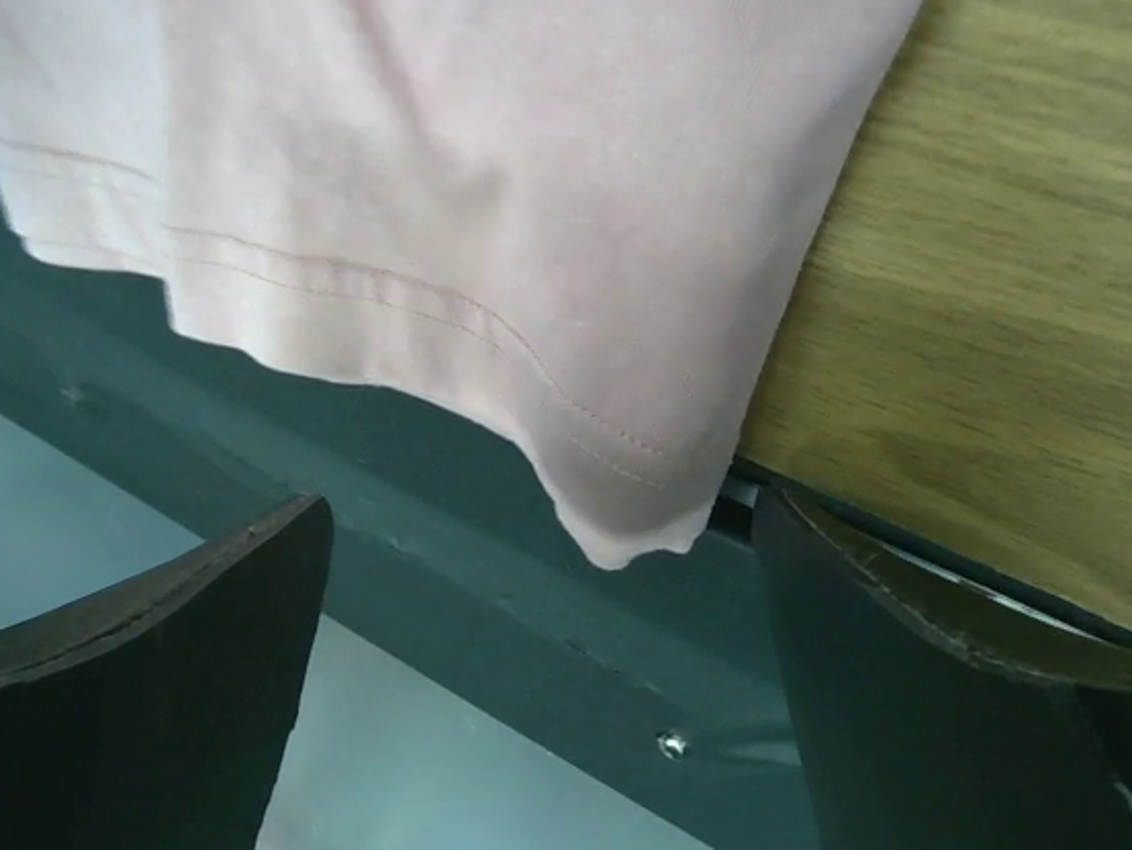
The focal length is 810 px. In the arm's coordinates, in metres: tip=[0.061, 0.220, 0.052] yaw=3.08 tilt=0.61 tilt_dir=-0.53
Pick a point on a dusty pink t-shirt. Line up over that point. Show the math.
Dusty pink t-shirt: pixel (497, 164)
Spot straight below the gripper: (579, 466)
Offset right in the image ≈ -0.026 m
Offset up in the image ≈ 0.052 m
Image right, in the arm's axes = (cos(yaw), sin(yaw)) = (cos(3.08), sin(3.08)) = (-0.998, 0.062)
Image up, in the arm's axes = (-sin(yaw), cos(yaw)) = (-0.062, -0.998)
Move = offset right × image right + offset up × image up = -0.026 × (-0.998, 0.062) + 0.052 × (-0.062, -0.998) = (0.023, -0.054) m
Target = tip + move = (0.061, 0.220) + (0.023, -0.054) = (0.084, 0.166) m
Length of the move = √(0.023² + (-0.054)²) = 0.059 m
Lined up before the move (within 0.02 m)? 0.059 ≥ 0.02, so no
